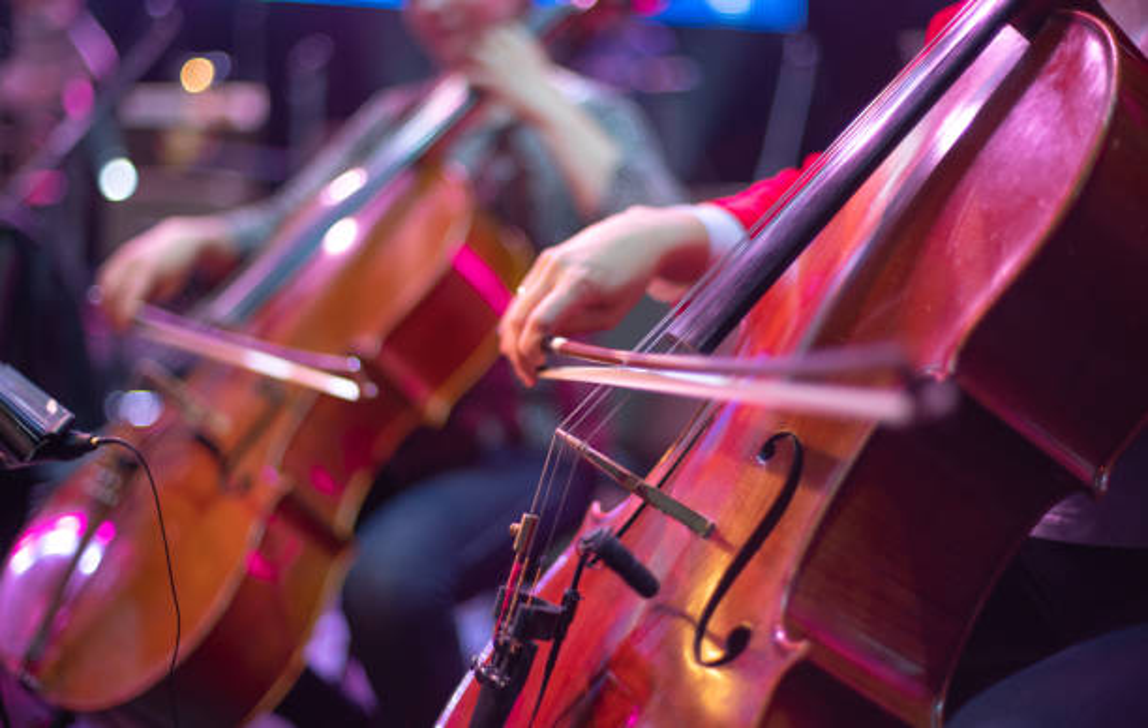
Question: depth from camera for the cello f-hole @ 749,552
[inches]
Answer: 31.4 inches.

Question: What would a ruler say the cello f-hole @ 749,552 is, lengthwise (inches)?
Answer: close to 5.2 inches

Question: Work out how far the microphone @ 619,561 is from the camera's viewpoint. [inches]
Answer: Approximately 31.5 inches.

